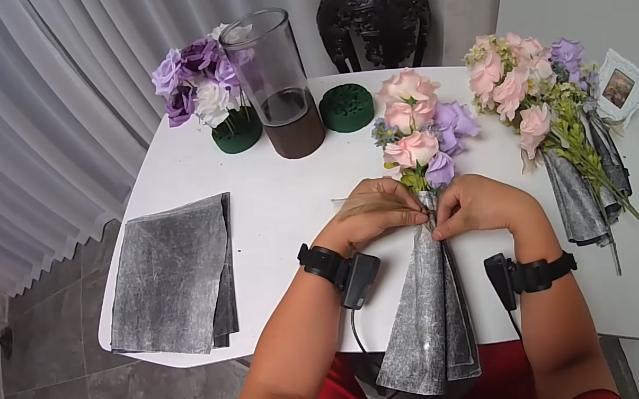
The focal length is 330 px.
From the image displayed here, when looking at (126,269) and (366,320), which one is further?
(126,269)

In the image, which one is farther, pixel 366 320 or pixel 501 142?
pixel 501 142

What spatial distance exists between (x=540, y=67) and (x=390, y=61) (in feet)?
1.812

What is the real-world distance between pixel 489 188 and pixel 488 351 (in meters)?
0.544

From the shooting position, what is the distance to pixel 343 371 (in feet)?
1.899

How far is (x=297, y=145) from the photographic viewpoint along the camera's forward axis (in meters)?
0.560

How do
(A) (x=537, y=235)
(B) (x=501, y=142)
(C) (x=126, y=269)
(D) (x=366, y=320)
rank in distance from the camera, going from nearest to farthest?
(A) (x=537, y=235)
(D) (x=366, y=320)
(B) (x=501, y=142)
(C) (x=126, y=269)

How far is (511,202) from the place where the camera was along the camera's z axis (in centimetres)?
31.0

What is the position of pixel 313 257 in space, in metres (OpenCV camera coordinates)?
(-0.008, 0.070, 0.395)

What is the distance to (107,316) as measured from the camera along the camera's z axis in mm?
508

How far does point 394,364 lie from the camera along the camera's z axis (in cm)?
36.2

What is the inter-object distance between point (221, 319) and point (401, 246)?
0.285 meters

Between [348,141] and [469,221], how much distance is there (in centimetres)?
28.8

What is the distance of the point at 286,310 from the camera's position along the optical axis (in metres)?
0.371

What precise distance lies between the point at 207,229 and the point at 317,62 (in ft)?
2.906

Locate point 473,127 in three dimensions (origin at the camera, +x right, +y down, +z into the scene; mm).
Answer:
(242, -120, 470)

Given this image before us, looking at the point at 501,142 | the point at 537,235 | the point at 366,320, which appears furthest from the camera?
the point at 501,142

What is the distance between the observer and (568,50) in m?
0.491

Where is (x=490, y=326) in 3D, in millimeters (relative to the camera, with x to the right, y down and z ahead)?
(217, 163, 355)

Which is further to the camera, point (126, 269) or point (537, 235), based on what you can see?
point (126, 269)

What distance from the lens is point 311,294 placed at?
371mm

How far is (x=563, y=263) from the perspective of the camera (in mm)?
284

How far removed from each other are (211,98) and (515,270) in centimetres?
49.9
